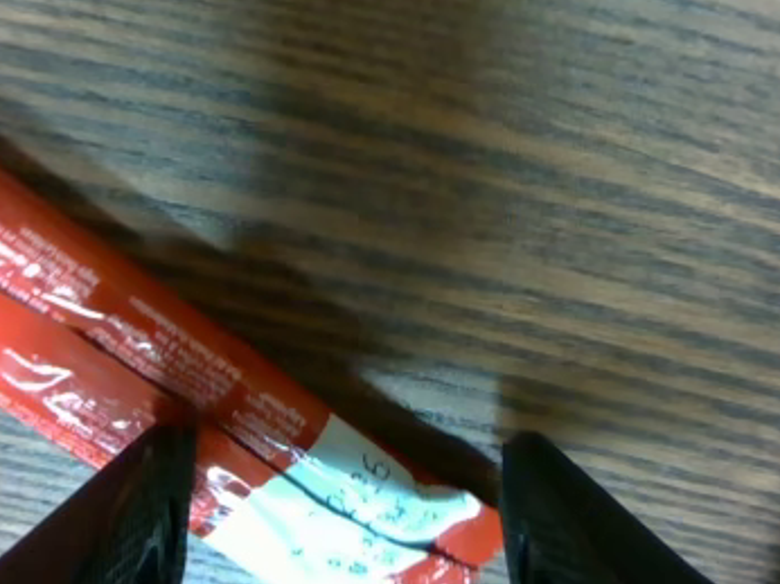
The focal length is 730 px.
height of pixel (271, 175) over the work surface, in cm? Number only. 0.0
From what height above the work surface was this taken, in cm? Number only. 8.6
